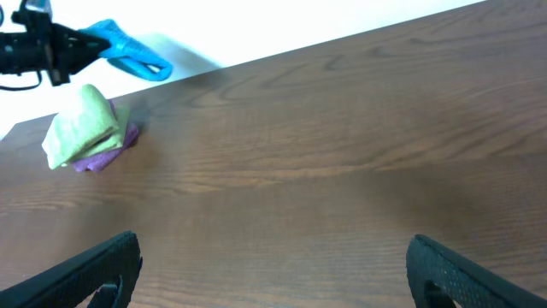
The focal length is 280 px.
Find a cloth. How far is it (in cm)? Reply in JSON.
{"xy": [84, 123], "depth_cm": 56.9}
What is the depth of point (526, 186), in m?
0.32
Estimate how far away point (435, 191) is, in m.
0.35
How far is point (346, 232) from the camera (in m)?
0.36
